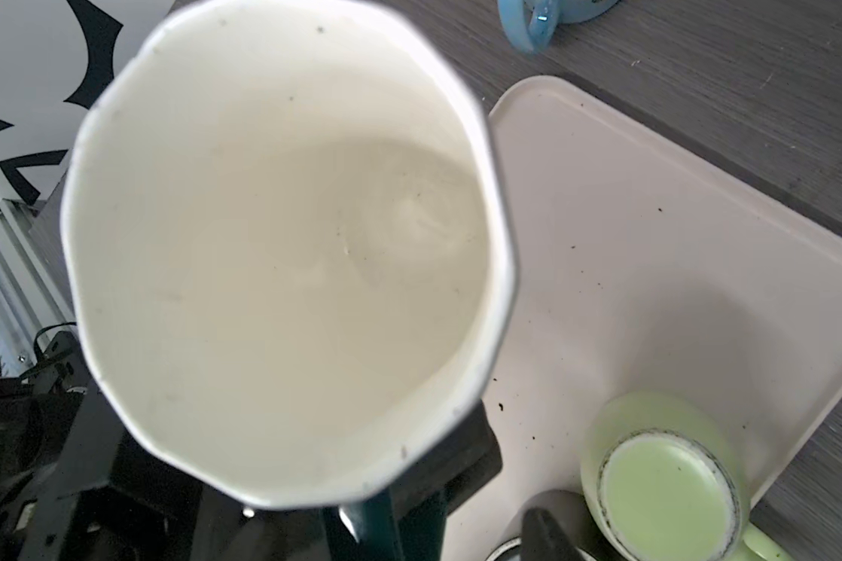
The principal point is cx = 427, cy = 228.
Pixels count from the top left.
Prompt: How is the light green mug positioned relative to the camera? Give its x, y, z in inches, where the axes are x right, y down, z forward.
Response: (4.7, 4.2, 8.9)

